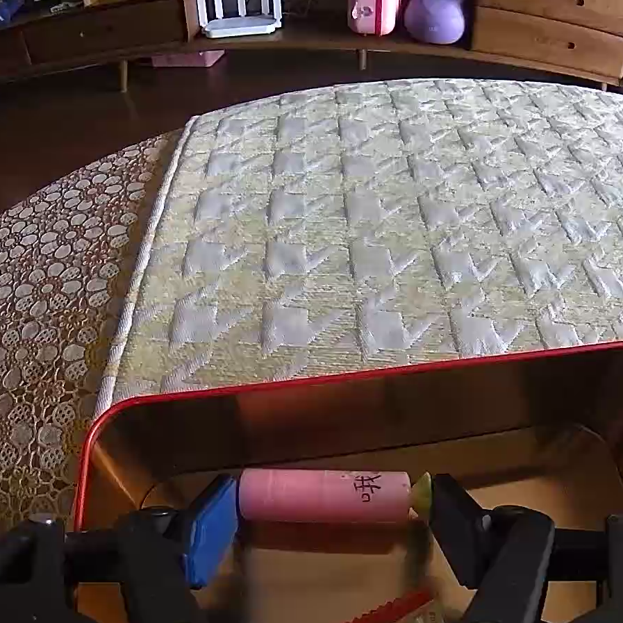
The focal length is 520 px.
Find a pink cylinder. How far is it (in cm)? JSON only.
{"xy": [272, 494], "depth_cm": 14.6}
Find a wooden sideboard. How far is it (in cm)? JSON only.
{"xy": [569, 18], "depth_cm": 113.7}
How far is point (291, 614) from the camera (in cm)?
15.8
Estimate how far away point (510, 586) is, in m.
0.071
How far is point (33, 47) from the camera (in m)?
1.267
